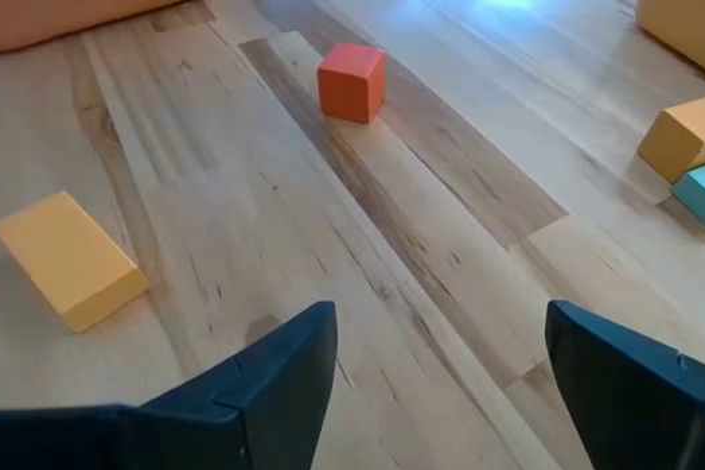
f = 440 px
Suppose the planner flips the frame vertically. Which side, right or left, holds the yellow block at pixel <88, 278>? left
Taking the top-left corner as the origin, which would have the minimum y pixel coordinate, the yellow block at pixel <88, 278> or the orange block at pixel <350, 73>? the orange block
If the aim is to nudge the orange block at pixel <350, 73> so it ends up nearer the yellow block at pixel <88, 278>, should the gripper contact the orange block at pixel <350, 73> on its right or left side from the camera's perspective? right
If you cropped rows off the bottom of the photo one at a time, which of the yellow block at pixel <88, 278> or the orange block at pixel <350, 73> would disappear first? the yellow block
